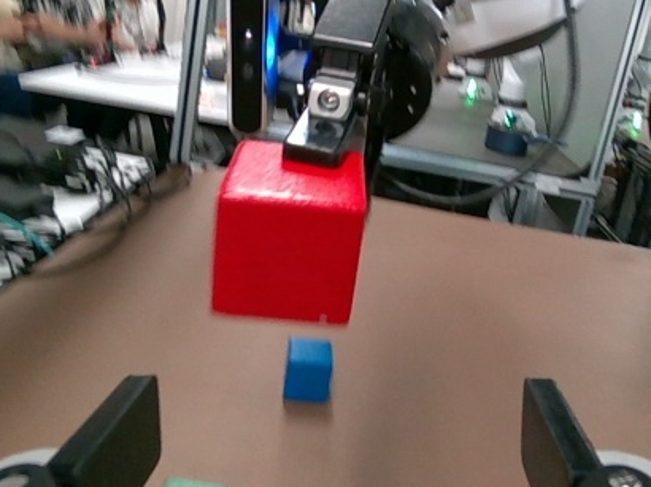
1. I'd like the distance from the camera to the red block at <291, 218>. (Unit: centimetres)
I'd say 30.7 centimetres.
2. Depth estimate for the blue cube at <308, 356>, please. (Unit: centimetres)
I'd estimate 69.6 centimetres.
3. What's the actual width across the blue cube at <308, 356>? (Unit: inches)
About 1.9 inches.
